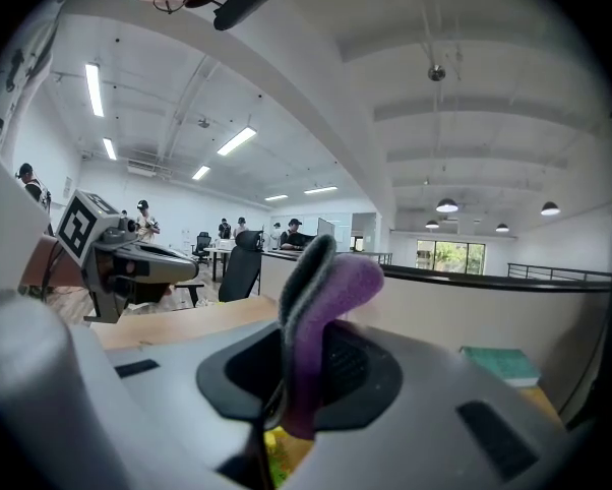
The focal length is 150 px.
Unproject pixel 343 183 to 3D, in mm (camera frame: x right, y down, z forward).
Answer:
(1279, -2104, 4942)

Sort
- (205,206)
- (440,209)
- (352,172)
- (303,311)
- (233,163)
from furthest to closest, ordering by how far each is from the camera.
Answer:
(205,206)
(233,163)
(440,209)
(352,172)
(303,311)

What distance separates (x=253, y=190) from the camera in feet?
18.336

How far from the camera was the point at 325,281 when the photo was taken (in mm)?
79

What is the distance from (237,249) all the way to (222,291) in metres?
0.373

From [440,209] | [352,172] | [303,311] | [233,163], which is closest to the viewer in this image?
[303,311]

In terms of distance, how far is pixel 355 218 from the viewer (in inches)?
191.15

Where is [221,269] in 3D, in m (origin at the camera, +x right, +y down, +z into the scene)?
(-2.315, 0.691, 3.820)

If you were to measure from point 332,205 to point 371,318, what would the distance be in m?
4.897

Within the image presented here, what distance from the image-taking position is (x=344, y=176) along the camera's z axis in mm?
4604

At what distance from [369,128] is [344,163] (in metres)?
1.584

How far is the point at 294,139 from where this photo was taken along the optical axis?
322.7cm

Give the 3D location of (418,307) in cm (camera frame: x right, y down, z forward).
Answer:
(36.6, 20.5, 41.7)

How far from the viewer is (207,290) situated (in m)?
2.590

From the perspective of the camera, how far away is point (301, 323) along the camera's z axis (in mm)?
75

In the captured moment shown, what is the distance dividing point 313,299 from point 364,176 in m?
2.506

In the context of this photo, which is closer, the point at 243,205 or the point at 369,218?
the point at 369,218

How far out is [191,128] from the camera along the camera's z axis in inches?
99.70

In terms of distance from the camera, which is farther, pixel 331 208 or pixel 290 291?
pixel 331 208

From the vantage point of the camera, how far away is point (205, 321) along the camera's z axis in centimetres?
47.3

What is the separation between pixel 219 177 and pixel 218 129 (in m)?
2.551

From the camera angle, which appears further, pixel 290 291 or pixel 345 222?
pixel 345 222

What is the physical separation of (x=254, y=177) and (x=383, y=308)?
19.021 ft
